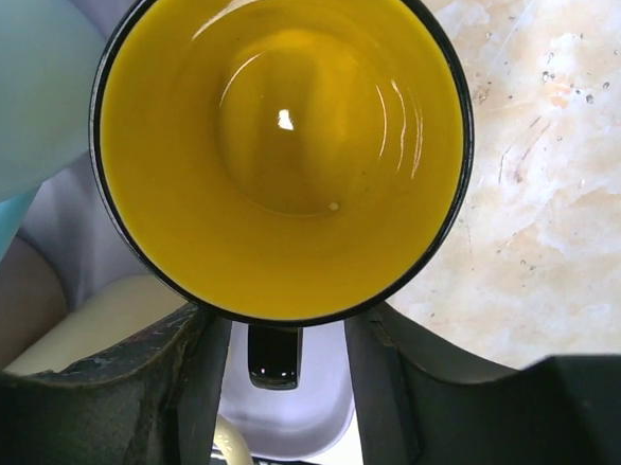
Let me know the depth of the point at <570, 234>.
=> Around 18.9cm
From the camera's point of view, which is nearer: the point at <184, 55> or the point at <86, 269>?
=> The point at <184, 55>
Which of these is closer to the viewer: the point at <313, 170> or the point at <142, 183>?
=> The point at <142, 183>
